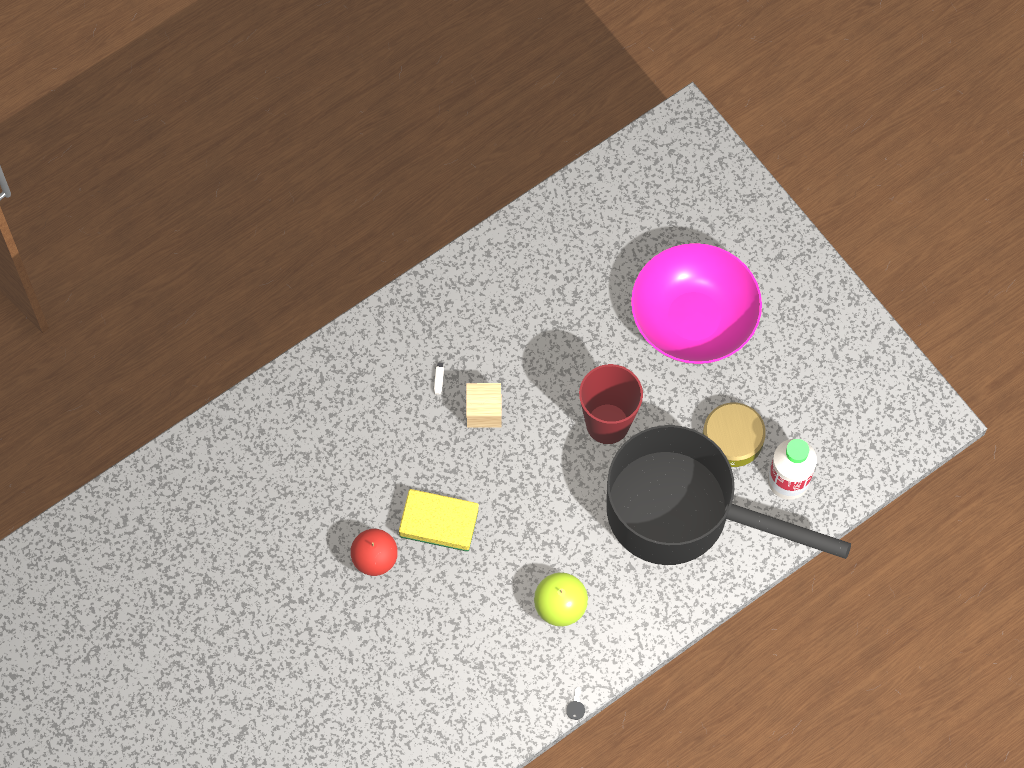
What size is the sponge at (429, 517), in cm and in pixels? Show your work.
Actual size ≈ 9.8 cm
Edge pixels: (403, 512), (474, 527)
Size in pixels = √((474 - 403)² + (527 - 512)²) = 73 px
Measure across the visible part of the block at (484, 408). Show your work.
Actual size ≈ 6.1 cm
Edge pixels: (484, 383), (484, 427)
Size in pixels = 427 - 383 = 44 px
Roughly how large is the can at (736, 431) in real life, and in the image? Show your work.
Actual size ≈ 8.7 cm
Edge pixels: (716, 407), (757, 455)
Size in pixels = √((757 - 716)² + (455 - 407)²) = 63 px
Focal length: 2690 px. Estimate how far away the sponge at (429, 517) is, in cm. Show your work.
Depth = focal length × actual size / size in pixels = 2690 × 9.8 / 73 = 361.1 cm
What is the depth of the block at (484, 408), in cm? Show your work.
Depth = focal length × actual size / size in pixels = 2690 × 6.1 / 44 = 372.9 cm
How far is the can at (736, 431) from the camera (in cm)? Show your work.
Depth = focal length × actual size / size in pixels = 2690 × 8.7 / 63 = 371.5 cm
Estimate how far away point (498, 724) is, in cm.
356.4
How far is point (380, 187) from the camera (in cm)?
473.3
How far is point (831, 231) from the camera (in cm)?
470.8
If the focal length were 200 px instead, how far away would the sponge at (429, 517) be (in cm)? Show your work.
Depth = focal length × actual size / size in pixels = 200 × 9.8 / 73 = 26.8 cm
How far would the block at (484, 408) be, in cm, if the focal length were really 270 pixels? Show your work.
Depth = focal length × actual size / size in pixels = 270 × 6.1 / 44 = 37.4 cm
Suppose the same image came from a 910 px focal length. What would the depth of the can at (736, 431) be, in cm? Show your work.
Depth = focal length × actual size / size in pixels = 910 × 8.7 / 63 = 125.7 cm
